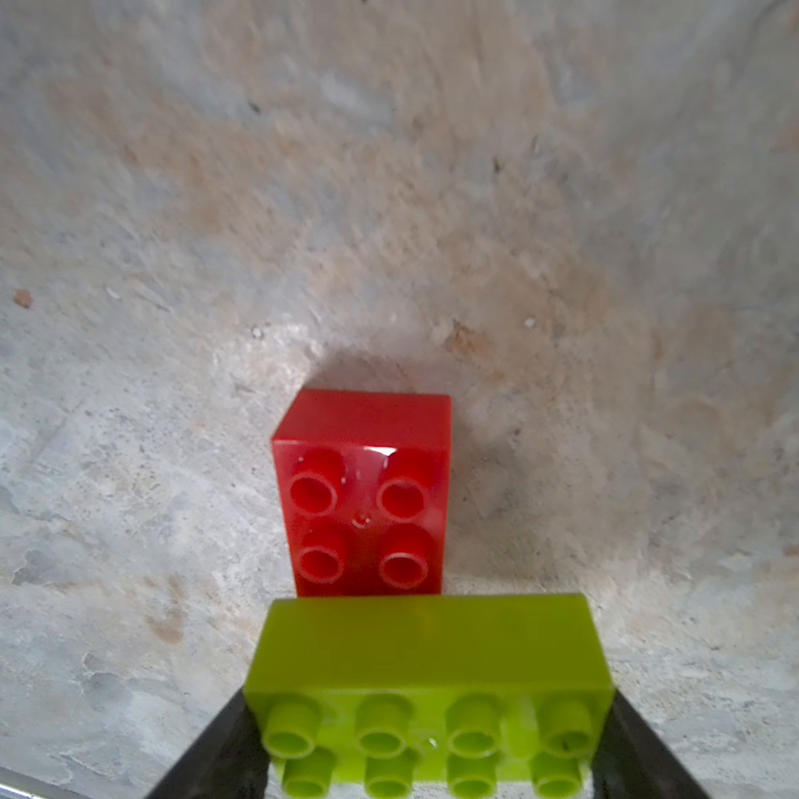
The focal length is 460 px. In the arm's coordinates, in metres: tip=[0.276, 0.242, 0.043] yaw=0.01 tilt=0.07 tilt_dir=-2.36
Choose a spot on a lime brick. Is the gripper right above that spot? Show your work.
Lime brick: at (400, 693)
Where the gripper would land: (422, 702)
Offset right in the picture ≈ -0.004 m
Offset up in the picture ≈ 0.018 m
Picture right, in the arm's axes = (cos(yaw), sin(yaw)) = (cos(0.01), sin(0.01)) = (1.000, 0.010)
Picture up, in the arm's axes = (-sin(yaw), cos(yaw)) = (-0.010, 1.000)
Move = offset right × picture right + offset up × picture up = -0.004 × (1.000, 0.010) + 0.018 × (-0.010, 1.000) = (-0.004, 0.018) m
New position = tip + move = (0.276, 0.242) + (-0.004, 0.018) = (0.272, 0.260) m
Distance to move = √((-0.004)² + 0.018²) = 0.018 m
Lined up (within 0.02 m)? 0.018 < 0.02, so yes
